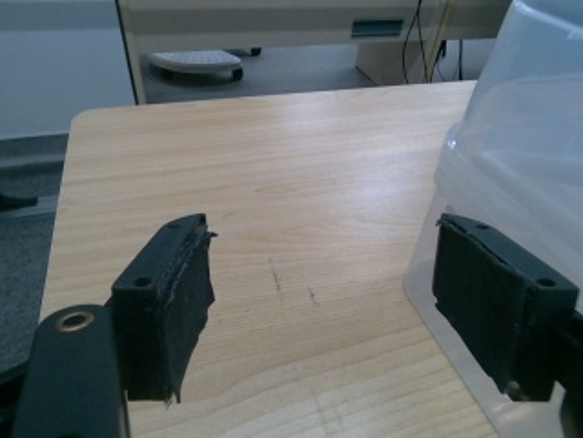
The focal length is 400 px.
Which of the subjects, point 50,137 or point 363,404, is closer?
point 363,404

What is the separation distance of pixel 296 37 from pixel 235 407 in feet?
4.645

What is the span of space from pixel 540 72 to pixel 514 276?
127mm

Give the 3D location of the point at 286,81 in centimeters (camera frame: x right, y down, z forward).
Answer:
(-2.5, -67.2, 192.0)

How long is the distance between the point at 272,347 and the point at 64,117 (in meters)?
1.362

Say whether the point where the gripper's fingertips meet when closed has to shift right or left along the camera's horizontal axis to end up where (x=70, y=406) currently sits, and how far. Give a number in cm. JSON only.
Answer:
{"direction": "left", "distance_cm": 3.5}

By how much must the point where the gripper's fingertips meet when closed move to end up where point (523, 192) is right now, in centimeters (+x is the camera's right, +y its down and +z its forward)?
(9.6, -1.8, 6.6)

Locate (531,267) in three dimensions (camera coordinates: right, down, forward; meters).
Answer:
(0.046, 0.009, 0.076)

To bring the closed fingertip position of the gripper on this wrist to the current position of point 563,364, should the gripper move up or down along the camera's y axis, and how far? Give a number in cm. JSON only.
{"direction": "down", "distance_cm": 1.9}

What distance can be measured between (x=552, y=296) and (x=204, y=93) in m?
1.836

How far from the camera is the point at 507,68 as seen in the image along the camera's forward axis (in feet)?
0.570

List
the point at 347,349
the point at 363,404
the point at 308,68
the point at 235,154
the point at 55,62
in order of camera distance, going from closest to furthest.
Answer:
1. the point at 363,404
2. the point at 347,349
3. the point at 235,154
4. the point at 55,62
5. the point at 308,68

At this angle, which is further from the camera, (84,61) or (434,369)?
(84,61)

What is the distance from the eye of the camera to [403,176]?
1.246ft

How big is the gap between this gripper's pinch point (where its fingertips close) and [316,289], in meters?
0.164

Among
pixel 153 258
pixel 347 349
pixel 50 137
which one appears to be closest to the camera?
pixel 153 258

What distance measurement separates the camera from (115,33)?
118.7 centimetres

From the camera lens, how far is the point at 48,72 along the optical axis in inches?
46.78

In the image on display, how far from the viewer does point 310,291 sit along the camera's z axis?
27.0 centimetres

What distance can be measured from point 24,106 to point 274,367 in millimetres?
1385

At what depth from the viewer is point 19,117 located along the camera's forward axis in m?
1.243

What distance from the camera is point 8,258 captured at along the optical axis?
3.263 feet

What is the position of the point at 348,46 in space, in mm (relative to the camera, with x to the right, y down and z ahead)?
(339, -1026, 2349)

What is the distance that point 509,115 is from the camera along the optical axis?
180 millimetres

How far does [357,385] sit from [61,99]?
1.386m

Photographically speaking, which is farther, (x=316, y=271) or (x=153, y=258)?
(x=316, y=271)

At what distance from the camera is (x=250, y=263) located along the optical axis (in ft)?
0.927
